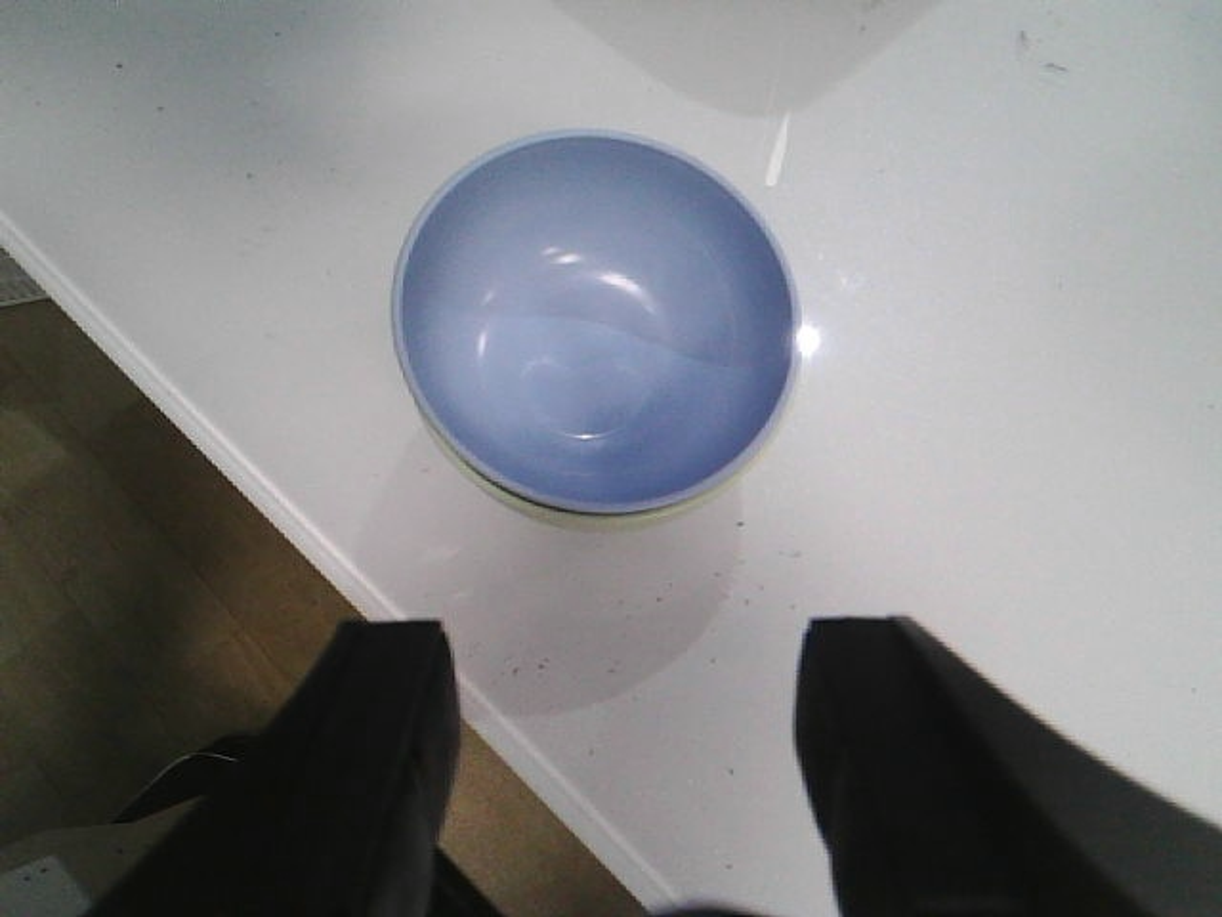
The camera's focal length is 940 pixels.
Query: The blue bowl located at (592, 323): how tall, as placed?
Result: approximately 82 millimeters
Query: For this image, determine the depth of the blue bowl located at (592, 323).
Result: approximately 365 millimeters
